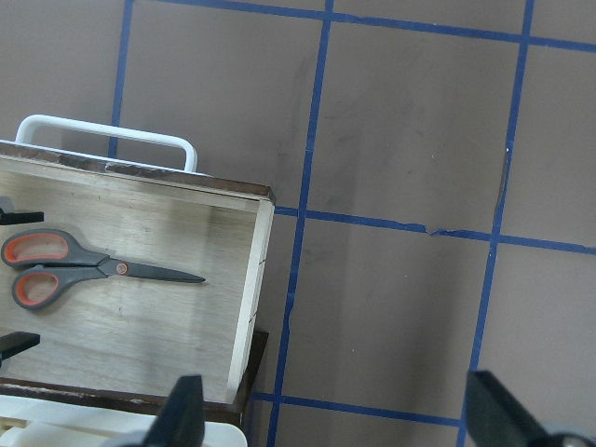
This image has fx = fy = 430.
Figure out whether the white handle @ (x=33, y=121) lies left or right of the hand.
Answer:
Left
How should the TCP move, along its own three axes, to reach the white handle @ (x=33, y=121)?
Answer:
Left: 10.2 in, up: 5.1 in, forward: 9.9 in
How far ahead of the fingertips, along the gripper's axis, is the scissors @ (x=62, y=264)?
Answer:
Around 10.4 in
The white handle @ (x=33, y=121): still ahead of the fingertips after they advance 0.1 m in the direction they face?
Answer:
Yes
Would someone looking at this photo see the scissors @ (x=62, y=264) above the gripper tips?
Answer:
Yes
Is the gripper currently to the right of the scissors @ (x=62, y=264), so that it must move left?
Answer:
Yes
